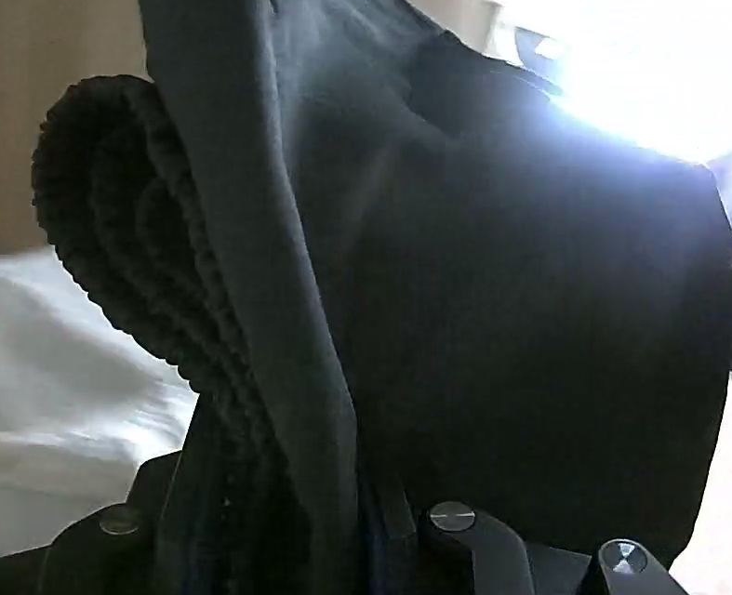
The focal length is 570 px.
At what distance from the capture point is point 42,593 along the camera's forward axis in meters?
0.06

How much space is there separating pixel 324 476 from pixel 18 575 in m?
0.05

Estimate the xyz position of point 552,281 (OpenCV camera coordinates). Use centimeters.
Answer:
(5.0, -0.4, 14.8)

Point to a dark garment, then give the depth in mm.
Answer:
(437, 233), 139 mm

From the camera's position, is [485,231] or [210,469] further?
[485,231]

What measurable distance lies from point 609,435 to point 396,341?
71 millimetres

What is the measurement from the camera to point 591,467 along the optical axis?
0.486ft

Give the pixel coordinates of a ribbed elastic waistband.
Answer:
[130,224]

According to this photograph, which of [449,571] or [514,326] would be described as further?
[514,326]

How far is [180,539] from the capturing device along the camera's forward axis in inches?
3.06

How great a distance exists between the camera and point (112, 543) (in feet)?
0.24

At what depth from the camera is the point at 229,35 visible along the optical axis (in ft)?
0.29

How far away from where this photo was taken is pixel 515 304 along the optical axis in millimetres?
145

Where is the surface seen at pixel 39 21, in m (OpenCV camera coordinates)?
(-0.276, -0.236, 0.389)

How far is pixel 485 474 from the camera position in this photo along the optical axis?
139 mm

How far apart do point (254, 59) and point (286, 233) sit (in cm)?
3.1

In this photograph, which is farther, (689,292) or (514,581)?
(689,292)

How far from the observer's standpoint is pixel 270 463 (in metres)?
0.10

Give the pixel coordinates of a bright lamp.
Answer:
[670,66]

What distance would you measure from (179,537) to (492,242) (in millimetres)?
102
